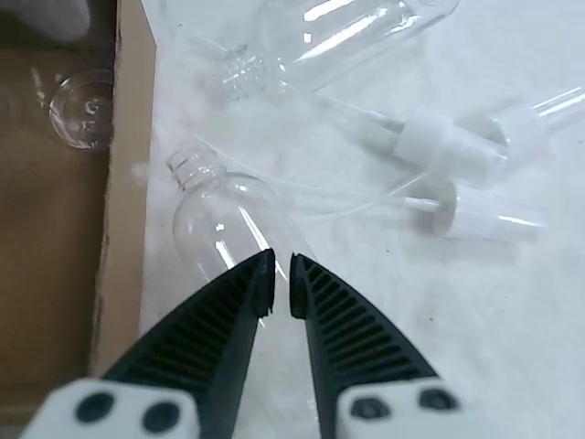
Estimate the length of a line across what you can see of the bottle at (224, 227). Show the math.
Actual size ≈ 5.0 cm
Edge pixels: (196, 270), (257, 179)
Apparent size = sqrt((257 - 196)^2 + (270 - 179)^2) = 110 px
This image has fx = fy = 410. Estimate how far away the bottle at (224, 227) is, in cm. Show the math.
Distance = focal length * actual size / apparent size = 410 * 5.0 / 110 = 18.6 cm
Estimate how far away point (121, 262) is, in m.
0.14
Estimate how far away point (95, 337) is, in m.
0.12
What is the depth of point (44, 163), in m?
0.18
